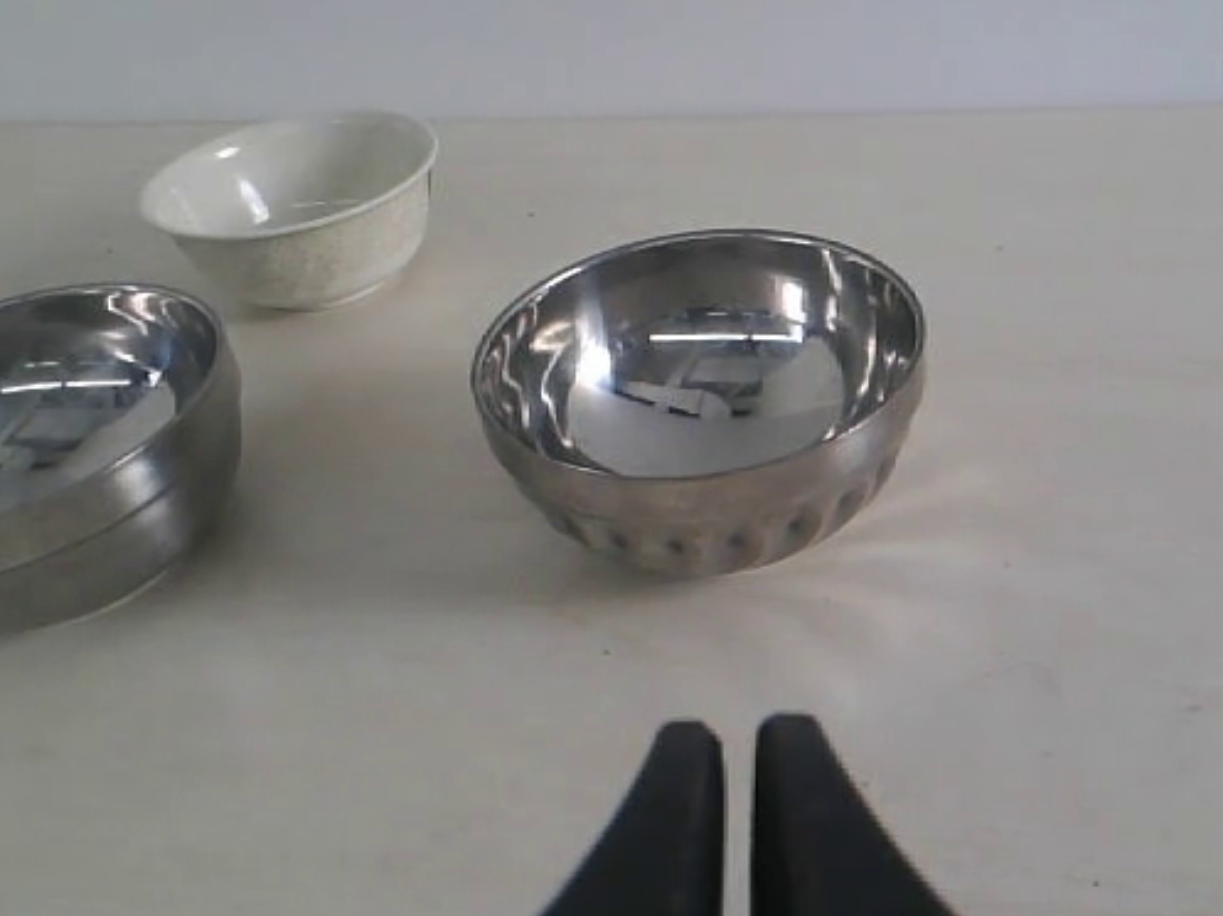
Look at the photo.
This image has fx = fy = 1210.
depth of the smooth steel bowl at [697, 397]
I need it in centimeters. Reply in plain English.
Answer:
The smooth steel bowl at [697, 397] appears at a camera distance of 38 cm.
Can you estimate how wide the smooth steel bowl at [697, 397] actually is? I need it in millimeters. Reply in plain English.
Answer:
Edge to edge, the smooth steel bowl at [697, 397] spans 122 mm.
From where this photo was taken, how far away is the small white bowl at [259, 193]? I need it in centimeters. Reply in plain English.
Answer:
From the lens, the small white bowl at [259, 193] is about 57 cm away.
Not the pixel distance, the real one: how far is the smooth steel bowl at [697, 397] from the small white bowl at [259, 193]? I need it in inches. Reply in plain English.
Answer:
Taking depth into account, the smooth steel bowl at [697, 397] and the small white bowl at [259, 193] are 12 in apart.
